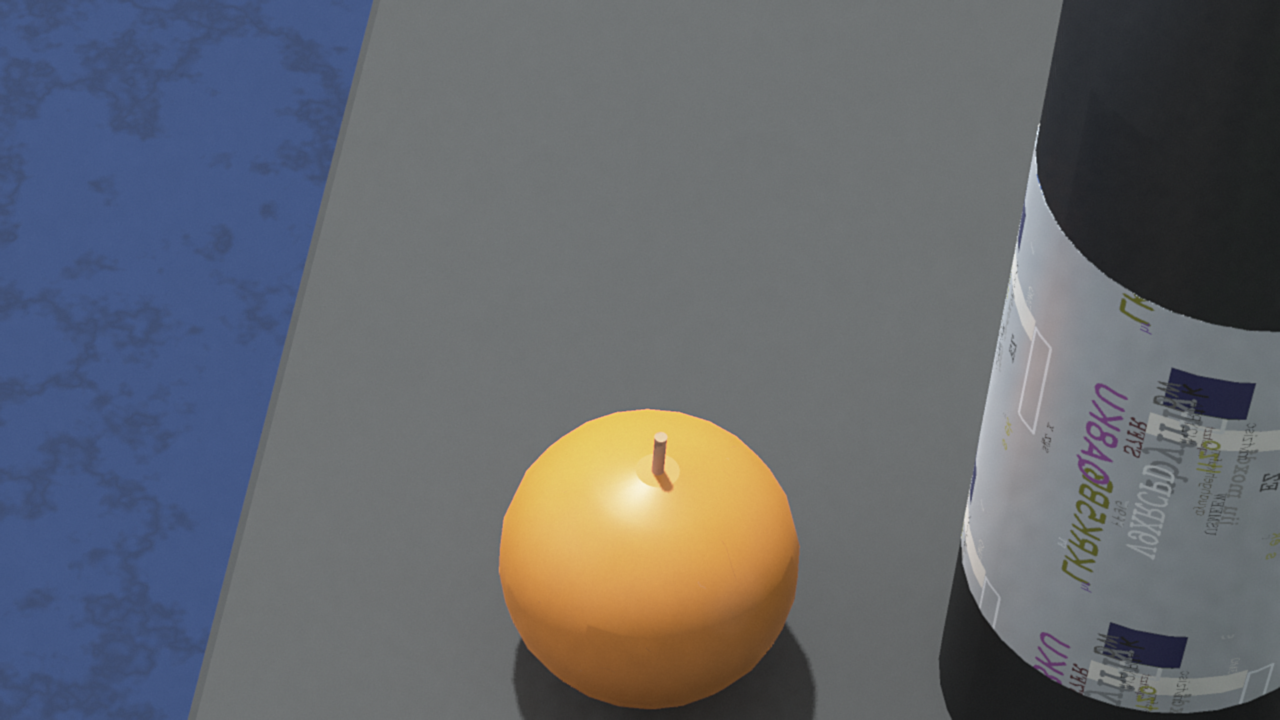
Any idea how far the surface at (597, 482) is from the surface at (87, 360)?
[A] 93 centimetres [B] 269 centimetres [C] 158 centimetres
A
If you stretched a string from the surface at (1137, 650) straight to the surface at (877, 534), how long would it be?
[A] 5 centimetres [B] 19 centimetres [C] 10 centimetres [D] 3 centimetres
C
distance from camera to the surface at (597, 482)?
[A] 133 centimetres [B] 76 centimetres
B
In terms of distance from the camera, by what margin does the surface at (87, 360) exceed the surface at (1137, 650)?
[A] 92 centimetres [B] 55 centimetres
A
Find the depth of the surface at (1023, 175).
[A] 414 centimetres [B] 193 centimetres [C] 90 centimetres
C
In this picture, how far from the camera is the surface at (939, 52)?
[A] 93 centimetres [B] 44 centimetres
A
